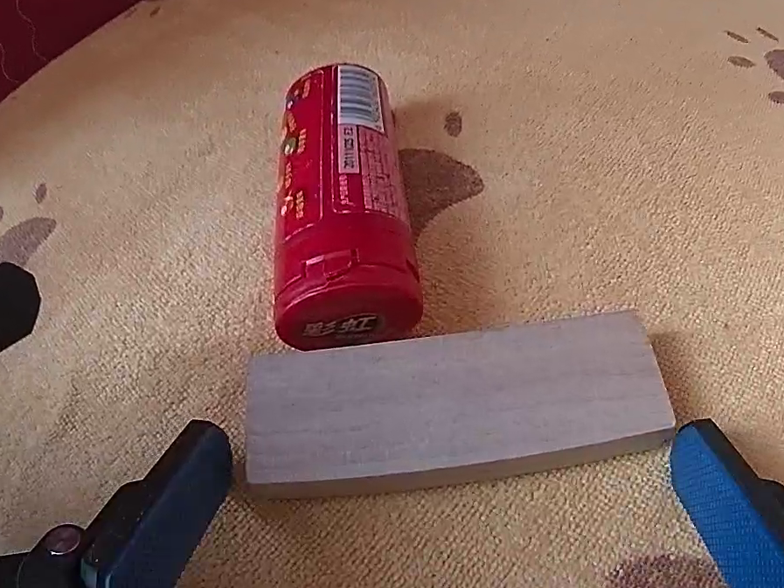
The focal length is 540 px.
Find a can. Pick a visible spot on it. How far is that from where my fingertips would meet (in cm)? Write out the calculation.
Where the fingertips would meet: pixel (459, 417), depth ≈ 12.9 cm
Can: pixel (346, 281), depth ≈ 10.9 cm
Ahead = object depth - fingertip depth = 10.9 - 12.9 = -2.0 cm
Right of the fingertips ≈ -2.3 cm
Down from the fingertips ≈ -3.4 cm
Straight-line distance = √(ahead² + right² + down²) = √((-2.0)² + (-2.3)² + (-3.4)²) = 4.6 cm
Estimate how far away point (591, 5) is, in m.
0.23
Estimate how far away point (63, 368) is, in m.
0.13
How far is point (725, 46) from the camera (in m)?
0.21
